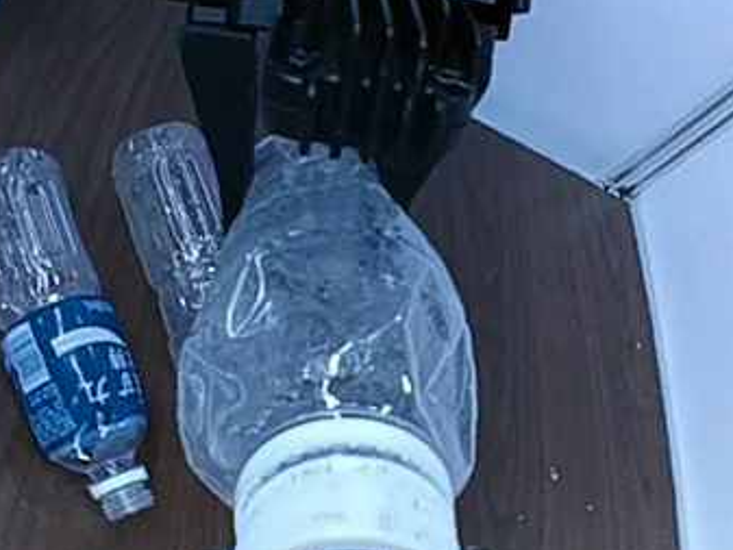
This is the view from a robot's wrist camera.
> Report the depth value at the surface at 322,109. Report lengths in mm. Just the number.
117
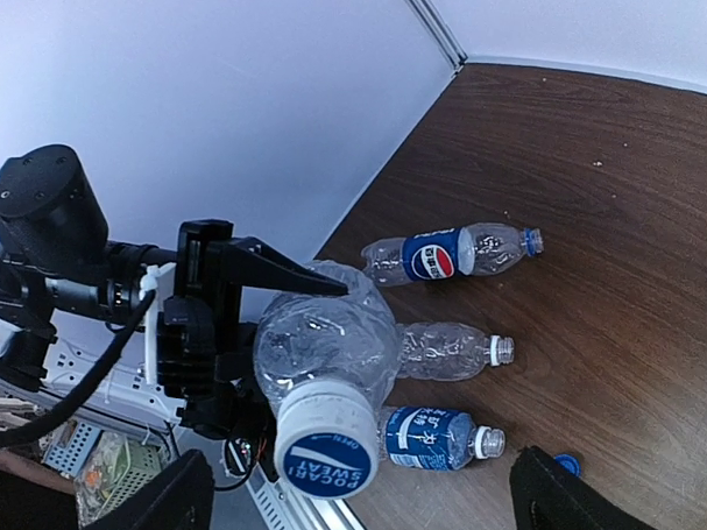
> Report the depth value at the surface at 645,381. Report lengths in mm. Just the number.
288
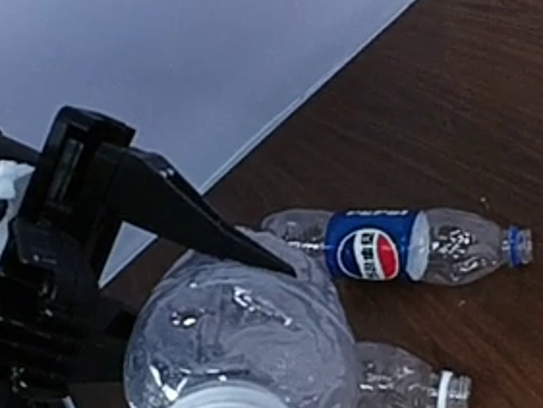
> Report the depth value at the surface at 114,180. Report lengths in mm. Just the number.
225
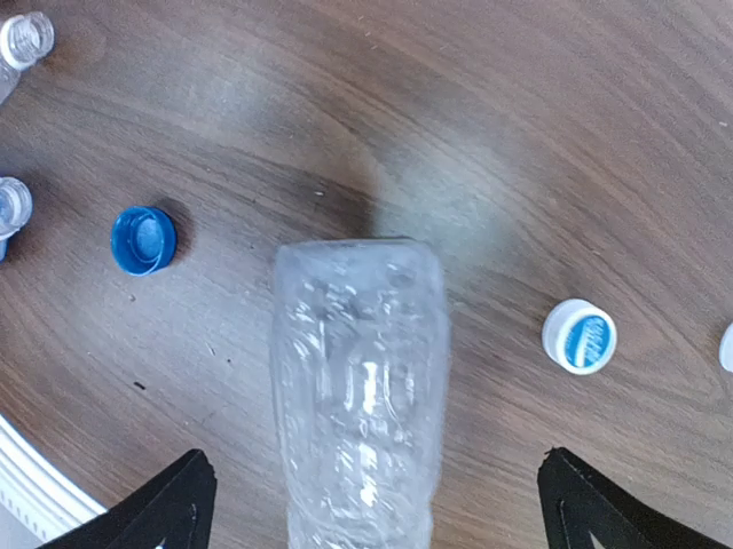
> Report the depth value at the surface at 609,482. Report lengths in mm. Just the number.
68
